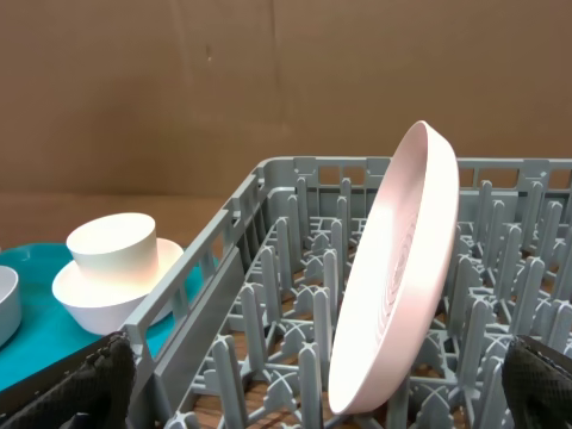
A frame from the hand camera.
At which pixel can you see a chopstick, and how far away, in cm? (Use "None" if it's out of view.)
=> None
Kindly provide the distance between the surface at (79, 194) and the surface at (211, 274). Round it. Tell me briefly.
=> approx 51 centimetres
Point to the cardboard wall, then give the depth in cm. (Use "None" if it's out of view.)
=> (178, 97), 63 centimetres
